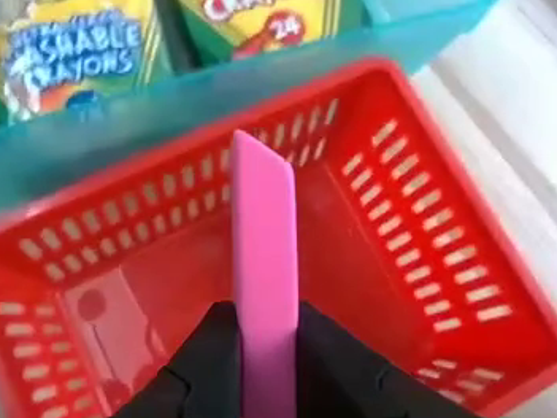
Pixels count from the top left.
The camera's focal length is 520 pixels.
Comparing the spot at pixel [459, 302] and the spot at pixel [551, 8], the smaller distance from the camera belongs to the spot at pixel [459, 302].
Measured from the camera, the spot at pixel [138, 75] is 7.4 in away.
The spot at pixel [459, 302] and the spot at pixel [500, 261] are 1.0 in apart.
